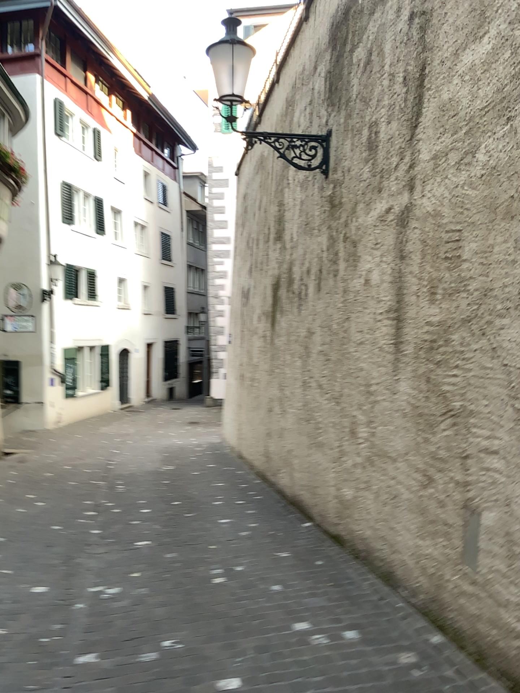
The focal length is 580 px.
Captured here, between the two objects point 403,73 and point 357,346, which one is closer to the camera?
point 403,73

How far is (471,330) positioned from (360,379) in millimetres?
1632

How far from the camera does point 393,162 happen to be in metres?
3.91

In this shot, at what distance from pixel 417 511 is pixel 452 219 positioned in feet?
5.37

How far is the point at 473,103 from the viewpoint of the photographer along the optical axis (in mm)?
2832

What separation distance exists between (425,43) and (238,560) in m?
3.80

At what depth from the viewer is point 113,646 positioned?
3.11 metres

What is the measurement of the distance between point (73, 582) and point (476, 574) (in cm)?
285

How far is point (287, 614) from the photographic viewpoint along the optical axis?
3.38 meters

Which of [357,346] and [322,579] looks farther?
[357,346]

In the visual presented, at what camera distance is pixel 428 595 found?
124 inches

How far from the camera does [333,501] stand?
492cm

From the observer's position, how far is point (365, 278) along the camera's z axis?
4.34m

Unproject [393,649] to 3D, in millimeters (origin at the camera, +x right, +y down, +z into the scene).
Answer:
(673, 1564, 2900)

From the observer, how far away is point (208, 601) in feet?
12.0

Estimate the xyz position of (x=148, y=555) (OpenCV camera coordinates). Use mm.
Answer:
(-898, 1766, 4711)

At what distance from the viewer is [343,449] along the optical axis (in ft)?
15.4

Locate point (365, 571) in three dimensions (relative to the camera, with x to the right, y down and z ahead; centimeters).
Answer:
(77, 167, 414)

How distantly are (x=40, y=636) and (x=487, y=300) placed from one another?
303cm

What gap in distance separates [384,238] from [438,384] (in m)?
1.32
